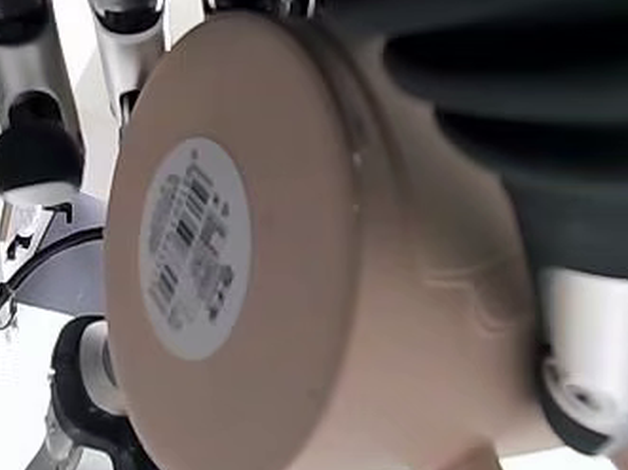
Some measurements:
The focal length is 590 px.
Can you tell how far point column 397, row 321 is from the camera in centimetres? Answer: 7.9 cm.
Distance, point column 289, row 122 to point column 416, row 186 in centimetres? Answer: 1.9 cm.
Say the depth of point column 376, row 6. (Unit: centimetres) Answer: 6.4 cm.
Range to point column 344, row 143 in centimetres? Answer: 7.8 cm.
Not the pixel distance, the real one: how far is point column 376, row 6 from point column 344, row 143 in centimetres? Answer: 1.8 cm.
